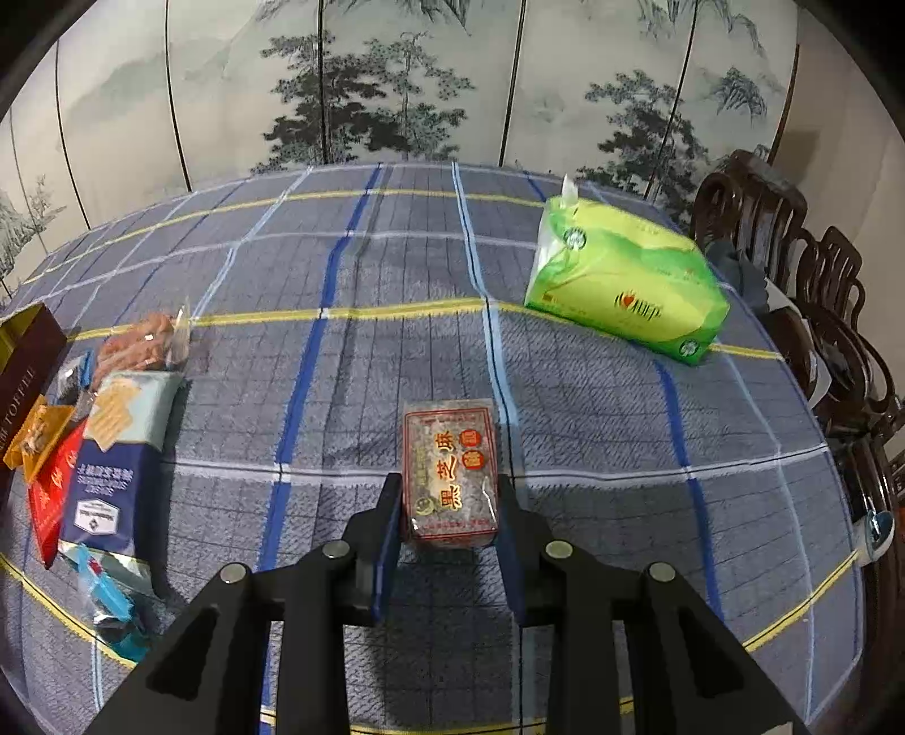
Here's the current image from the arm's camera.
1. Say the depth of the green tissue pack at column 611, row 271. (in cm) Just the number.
18.0
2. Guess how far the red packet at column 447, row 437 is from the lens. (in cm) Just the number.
11.5
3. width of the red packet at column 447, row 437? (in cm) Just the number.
2.9
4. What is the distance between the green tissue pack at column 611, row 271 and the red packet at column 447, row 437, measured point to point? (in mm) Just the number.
145
